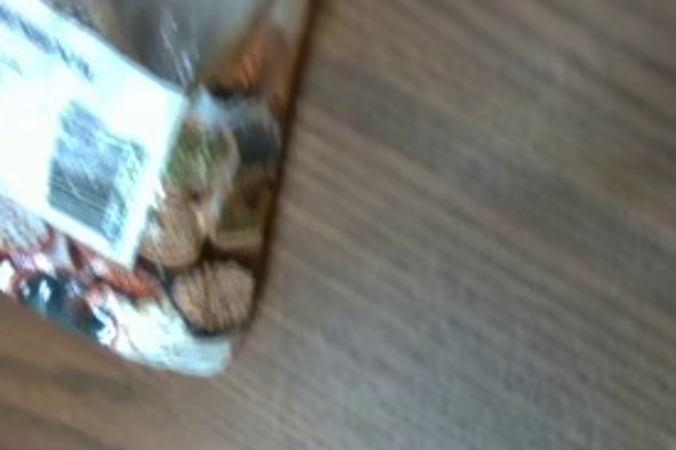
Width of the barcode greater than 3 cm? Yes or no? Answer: no
